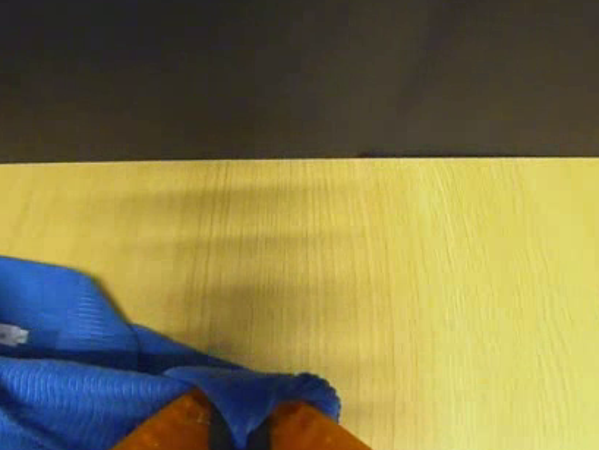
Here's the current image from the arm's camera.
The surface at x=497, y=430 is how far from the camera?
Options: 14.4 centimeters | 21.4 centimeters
21.4 centimeters
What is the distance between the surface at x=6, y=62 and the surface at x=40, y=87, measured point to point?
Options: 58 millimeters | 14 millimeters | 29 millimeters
29 millimeters
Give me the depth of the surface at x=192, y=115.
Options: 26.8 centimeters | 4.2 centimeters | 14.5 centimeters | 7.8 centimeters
26.8 centimeters
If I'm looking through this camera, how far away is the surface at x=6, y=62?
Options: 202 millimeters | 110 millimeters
202 millimeters
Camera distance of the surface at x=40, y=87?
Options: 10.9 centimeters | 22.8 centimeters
22.8 centimeters
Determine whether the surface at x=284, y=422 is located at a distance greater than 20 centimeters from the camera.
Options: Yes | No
No
